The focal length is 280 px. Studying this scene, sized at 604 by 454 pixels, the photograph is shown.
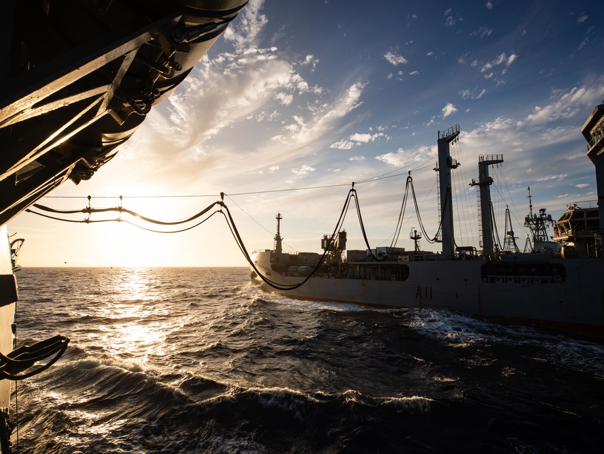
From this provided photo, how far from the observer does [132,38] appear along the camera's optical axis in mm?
2994

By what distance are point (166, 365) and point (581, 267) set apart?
82.1 ft

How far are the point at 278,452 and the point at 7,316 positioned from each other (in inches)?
248

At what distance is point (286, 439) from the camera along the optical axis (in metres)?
7.11

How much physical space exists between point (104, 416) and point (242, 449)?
16.0 feet

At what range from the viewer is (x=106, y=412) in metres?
8.84

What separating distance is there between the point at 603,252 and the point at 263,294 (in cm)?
3602

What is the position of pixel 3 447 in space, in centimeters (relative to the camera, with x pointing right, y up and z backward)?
(-458, -340, -450)

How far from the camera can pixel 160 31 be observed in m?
3.39

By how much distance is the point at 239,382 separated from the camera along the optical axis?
33.9 feet

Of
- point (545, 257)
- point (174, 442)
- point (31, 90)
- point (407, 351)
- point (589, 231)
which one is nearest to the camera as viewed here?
point (31, 90)

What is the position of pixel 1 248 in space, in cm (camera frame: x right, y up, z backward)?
(-555, -41, -542)

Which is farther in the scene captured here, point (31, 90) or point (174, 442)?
point (174, 442)

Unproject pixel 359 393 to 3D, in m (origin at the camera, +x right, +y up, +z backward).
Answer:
(1.98, -5.64, -9.26)

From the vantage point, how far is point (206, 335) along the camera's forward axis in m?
17.9

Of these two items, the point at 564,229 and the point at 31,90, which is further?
the point at 564,229

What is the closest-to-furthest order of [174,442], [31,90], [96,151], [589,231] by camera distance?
1. [31,90]
2. [96,151]
3. [174,442]
4. [589,231]

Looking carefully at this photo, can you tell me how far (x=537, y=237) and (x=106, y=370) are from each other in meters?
44.0

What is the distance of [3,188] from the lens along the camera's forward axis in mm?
4085

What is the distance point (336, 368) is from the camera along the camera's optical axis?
11724 mm

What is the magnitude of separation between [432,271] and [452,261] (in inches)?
76.0

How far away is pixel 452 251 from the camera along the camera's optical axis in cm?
2612
